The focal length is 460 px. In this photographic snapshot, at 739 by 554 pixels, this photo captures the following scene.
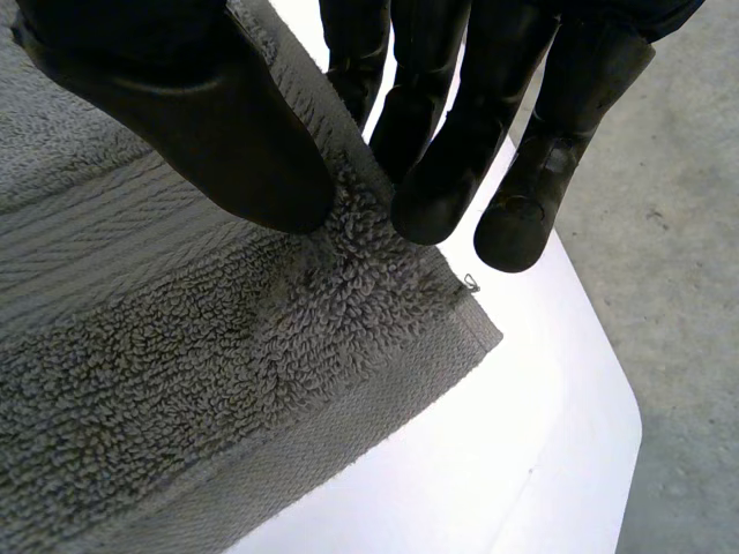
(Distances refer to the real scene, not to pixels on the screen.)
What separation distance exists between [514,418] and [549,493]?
0.220ft

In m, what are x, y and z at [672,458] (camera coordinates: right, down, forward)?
(0.392, 0.237, 0.574)

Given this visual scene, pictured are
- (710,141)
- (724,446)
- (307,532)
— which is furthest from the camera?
(724,446)

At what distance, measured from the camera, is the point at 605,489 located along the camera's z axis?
17.45 inches

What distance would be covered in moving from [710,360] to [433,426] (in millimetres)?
414

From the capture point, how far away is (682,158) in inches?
19.07

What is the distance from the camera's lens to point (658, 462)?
0.586 meters

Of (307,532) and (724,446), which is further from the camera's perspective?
(724,446)

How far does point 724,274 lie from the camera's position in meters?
0.490

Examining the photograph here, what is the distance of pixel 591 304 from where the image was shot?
1.909 feet

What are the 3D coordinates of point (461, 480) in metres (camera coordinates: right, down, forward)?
(0.065, 0.140, 0.305)

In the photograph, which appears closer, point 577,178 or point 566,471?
point 566,471

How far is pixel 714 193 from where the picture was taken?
1.565ft

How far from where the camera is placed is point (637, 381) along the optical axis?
22.58 inches

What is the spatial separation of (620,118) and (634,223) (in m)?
0.121

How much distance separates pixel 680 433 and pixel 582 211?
0.302 m

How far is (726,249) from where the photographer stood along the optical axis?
48.3 centimetres

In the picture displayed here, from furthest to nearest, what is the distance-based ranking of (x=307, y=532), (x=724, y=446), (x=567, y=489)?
(x=724, y=446) > (x=567, y=489) > (x=307, y=532)

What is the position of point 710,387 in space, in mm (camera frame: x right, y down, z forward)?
(404, 134, 527)

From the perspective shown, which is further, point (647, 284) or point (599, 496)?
point (647, 284)

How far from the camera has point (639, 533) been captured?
62.8 cm

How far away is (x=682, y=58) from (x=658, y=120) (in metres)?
0.061

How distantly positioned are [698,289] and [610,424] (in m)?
0.182
